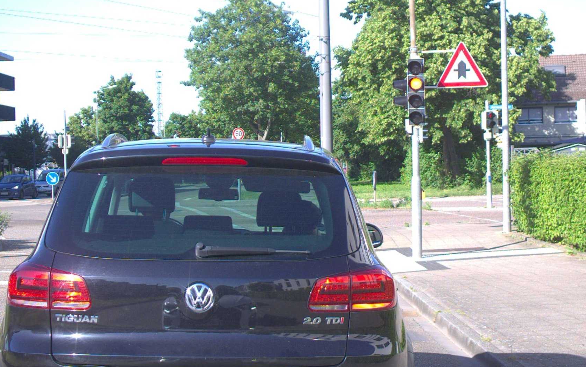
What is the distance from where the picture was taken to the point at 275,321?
4.63 m

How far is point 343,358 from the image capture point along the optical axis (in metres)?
4.83

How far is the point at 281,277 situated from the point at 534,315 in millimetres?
7486

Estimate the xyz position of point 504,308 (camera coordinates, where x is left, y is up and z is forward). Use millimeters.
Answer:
(-2176, -1279, 12299)

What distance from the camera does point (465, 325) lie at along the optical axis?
11.2 m

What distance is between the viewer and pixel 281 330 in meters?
4.67

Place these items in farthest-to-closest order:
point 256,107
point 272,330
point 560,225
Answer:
1. point 256,107
2. point 560,225
3. point 272,330

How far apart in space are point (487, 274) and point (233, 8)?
54.5m

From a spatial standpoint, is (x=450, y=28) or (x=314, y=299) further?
(x=450, y=28)

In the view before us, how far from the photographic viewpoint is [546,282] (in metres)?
14.7

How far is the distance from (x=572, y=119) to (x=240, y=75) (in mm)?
20025

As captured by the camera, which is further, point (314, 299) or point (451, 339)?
point (451, 339)

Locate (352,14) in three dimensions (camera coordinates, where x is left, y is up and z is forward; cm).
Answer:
(-265, 743, 5269)

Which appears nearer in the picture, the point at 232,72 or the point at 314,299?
the point at 314,299

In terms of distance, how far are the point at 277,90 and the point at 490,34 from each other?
66.6 feet

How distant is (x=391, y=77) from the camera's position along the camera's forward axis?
162 ft

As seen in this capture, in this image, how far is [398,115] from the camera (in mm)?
49634

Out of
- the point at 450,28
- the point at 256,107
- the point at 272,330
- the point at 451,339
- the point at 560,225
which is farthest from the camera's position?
the point at 256,107

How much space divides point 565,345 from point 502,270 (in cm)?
707

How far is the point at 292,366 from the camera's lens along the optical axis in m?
4.58

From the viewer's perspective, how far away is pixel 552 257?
18740 millimetres

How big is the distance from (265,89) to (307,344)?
6269cm

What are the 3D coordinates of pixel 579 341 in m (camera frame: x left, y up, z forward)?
(-2.38, -1.30, 9.94)
